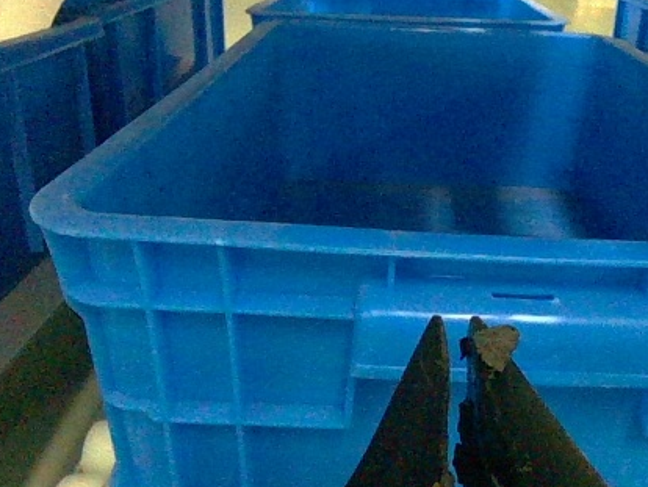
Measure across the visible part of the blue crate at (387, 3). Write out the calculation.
Real size ≈ 32.1 cm
Endpoints: (262, 1), (540, 6)
Size in the image = √((540 − 262)² + (6 − 1)²) = 278 px
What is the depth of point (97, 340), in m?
0.21
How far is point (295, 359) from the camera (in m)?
0.21
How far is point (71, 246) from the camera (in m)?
0.19
